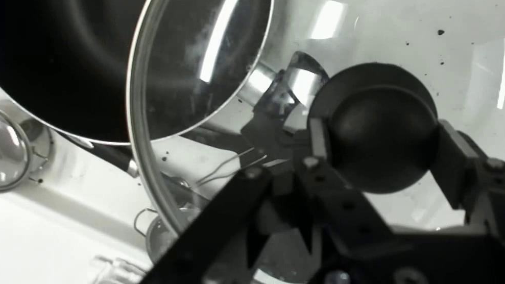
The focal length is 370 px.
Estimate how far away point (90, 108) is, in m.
0.347
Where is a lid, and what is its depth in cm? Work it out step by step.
Location: (4, 142)
Endpoints: (6, 115), (6, 190)
Size in pixels = 190 - 115 = 75 px
Real size ~ 8.6 cm
Depth = focal length * real size / size in pixels = 370 * 8.6 / 75 = 42.4 cm
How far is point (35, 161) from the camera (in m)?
0.424
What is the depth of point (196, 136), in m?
0.387
